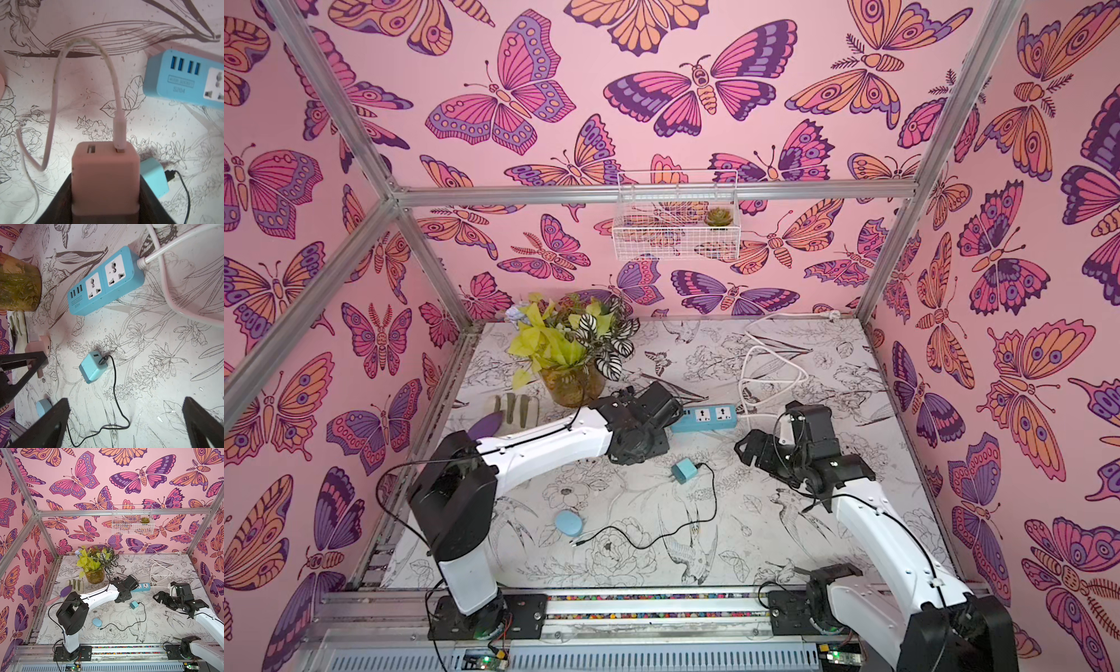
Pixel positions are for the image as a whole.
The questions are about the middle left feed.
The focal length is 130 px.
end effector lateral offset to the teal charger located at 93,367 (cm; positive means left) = 6.0
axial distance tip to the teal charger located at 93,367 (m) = 0.117
